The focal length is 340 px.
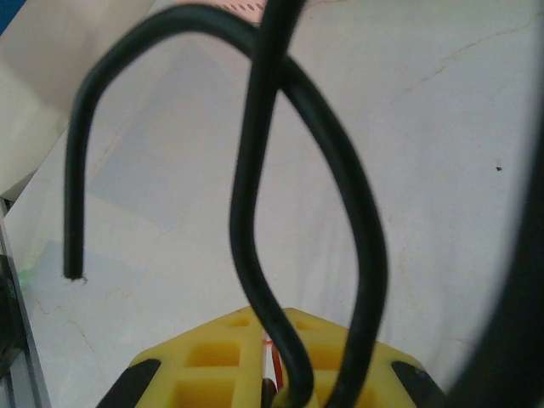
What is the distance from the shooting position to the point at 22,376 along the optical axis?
0.313 metres

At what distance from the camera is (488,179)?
0.510 ft

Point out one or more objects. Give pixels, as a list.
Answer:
- black cable (247, 213)

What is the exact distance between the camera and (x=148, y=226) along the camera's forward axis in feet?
0.979

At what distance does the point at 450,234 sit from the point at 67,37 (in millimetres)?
711

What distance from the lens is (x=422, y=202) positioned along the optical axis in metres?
0.169

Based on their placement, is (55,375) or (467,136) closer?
(467,136)

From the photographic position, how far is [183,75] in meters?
0.390

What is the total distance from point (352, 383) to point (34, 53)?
0.737m

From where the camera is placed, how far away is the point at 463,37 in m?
0.196

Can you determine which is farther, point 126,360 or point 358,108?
point 126,360

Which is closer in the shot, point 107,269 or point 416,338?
point 416,338

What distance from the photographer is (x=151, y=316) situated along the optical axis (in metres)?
0.246

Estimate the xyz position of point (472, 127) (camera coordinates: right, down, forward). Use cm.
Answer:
(10.4, -3.9, 17.0)

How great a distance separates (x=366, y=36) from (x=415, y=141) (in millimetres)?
105

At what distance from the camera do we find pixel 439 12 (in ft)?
0.704

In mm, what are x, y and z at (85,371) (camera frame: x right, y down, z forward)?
(-147, 133, 263)

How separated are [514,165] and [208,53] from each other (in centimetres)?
32.5
